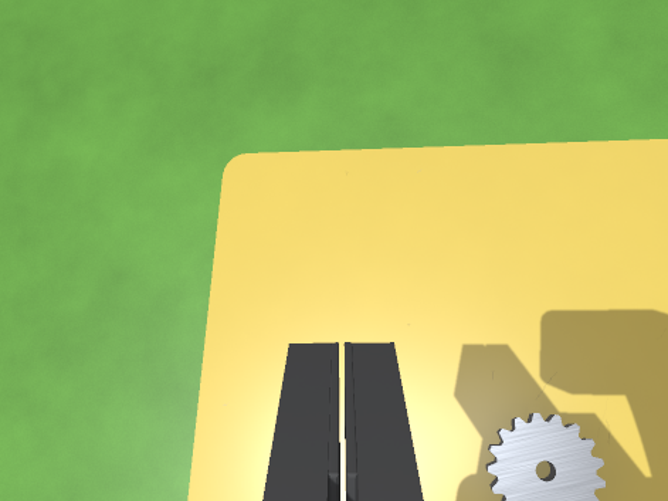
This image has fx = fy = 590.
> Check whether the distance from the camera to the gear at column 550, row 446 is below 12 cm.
no
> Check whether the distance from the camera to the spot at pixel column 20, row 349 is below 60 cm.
yes
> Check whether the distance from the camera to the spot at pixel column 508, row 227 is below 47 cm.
yes
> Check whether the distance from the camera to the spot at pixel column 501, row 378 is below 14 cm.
no
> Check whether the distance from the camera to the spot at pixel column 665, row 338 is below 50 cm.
yes
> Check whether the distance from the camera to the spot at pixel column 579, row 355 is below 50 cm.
yes
